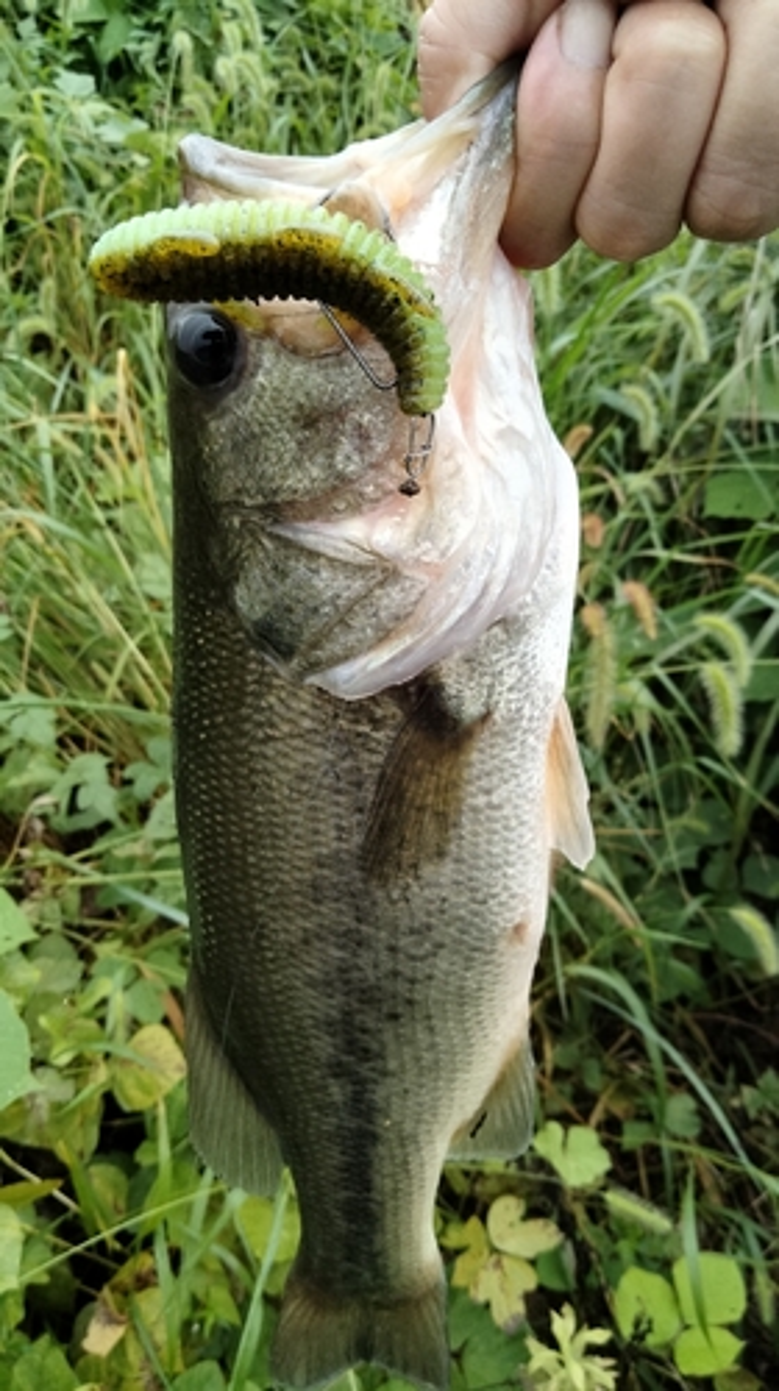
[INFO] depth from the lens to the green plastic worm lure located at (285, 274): 34.5 cm
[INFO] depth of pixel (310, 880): 46.7 cm
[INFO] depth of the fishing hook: 41.7 cm
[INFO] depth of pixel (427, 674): 45.0 cm
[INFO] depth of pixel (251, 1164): 52.4 cm
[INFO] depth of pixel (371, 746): 45.5 cm
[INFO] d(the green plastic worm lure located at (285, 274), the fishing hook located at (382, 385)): 7.5 cm
